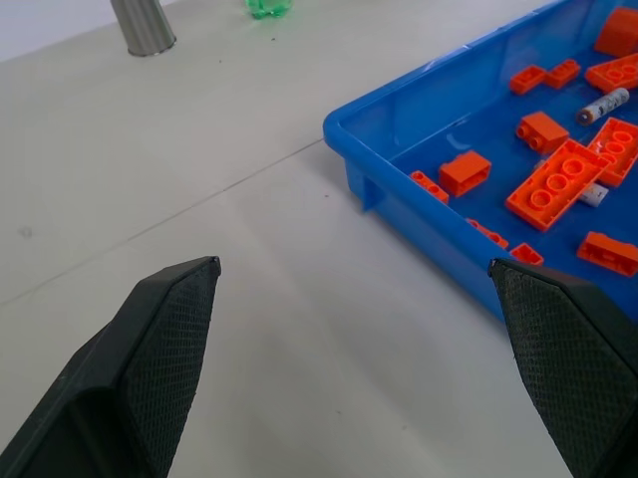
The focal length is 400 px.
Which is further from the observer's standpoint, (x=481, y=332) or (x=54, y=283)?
(x=54, y=283)

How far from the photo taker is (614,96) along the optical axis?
28.7 cm

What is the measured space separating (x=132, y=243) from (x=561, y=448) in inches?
10.62

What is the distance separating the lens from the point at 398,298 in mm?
222

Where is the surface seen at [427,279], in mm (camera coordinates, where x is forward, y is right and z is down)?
(226, 63, 21)

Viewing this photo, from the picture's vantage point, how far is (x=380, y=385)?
0.634ft

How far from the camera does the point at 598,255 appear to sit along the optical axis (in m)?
0.215

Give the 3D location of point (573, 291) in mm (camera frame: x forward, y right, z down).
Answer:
(72, 48, 9)

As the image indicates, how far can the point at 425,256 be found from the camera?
23.5 cm

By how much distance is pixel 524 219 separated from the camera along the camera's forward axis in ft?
0.793

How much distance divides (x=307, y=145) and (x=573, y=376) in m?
0.270

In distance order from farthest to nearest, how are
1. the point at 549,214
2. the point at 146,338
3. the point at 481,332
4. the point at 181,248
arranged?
1. the point at 181,248
2. the point at 549,214
3. the point at 481,332
4. the point at 146,338

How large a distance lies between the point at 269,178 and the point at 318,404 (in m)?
0.170

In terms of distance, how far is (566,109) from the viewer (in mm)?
302

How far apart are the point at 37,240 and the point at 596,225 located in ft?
1.245

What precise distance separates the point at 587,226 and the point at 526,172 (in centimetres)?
5.4

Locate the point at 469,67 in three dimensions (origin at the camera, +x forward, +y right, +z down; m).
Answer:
(0.276, 0.107, -0.127)

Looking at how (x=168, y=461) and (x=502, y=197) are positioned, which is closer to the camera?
(x=168, y=461)

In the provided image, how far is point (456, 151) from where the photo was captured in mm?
284

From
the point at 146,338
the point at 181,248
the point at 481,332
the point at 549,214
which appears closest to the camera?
the point at 146,338

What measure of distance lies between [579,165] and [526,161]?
38 mm

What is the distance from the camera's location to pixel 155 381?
0.211 ft

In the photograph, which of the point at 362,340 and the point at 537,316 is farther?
the point at 362,340
